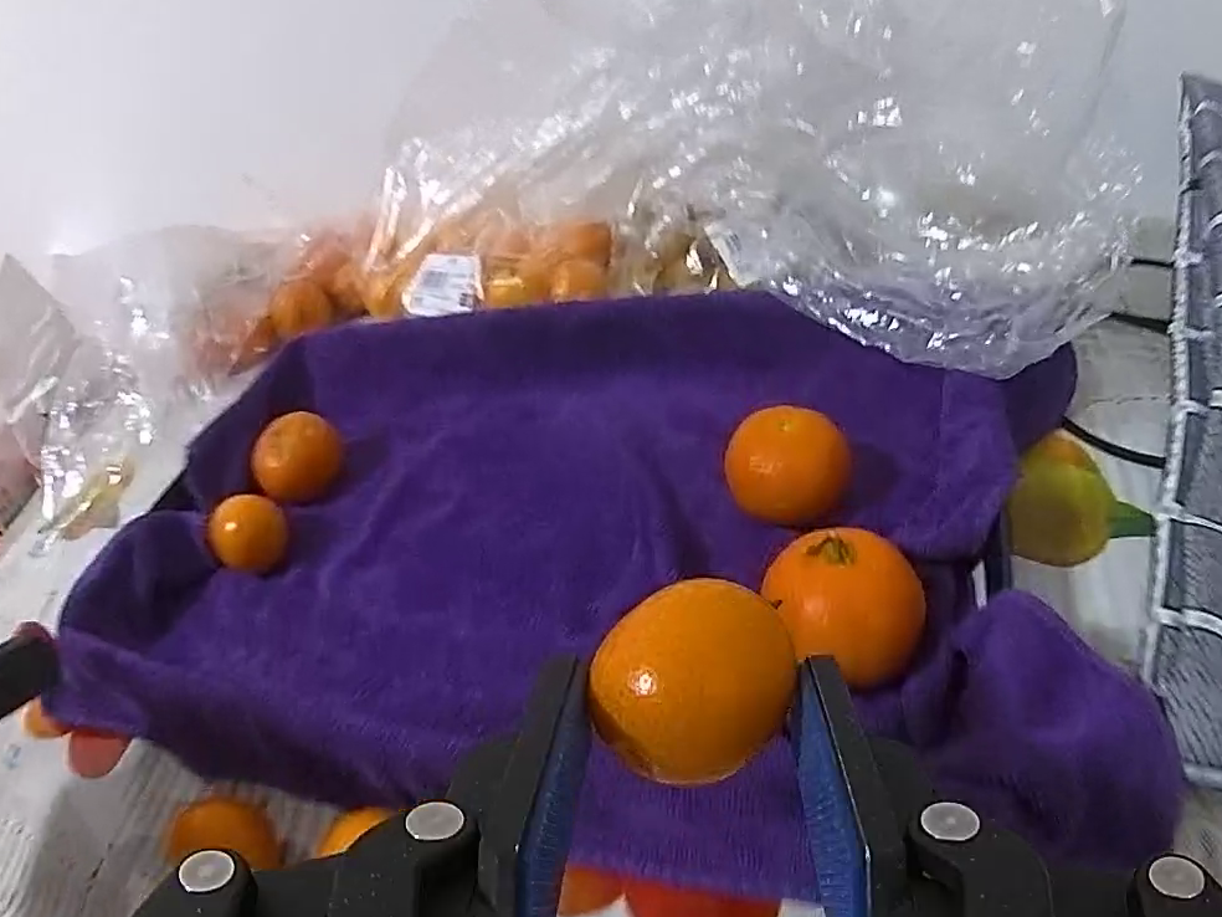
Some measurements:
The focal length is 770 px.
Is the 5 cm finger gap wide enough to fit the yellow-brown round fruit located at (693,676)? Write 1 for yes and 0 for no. 1
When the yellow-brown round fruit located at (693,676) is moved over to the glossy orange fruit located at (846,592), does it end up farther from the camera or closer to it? farther
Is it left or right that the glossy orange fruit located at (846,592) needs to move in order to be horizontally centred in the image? left
